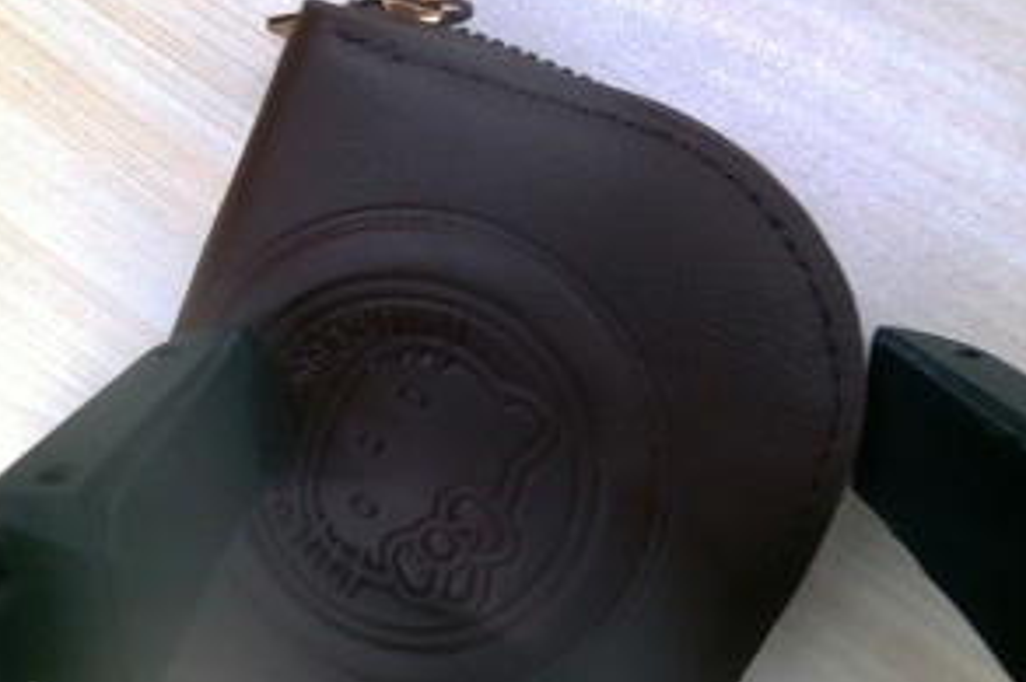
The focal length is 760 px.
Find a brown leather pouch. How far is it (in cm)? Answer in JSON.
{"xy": [534, 281], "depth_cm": 8.8}
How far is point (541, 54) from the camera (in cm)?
11.1
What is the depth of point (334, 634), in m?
0.100
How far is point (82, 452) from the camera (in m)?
0.065
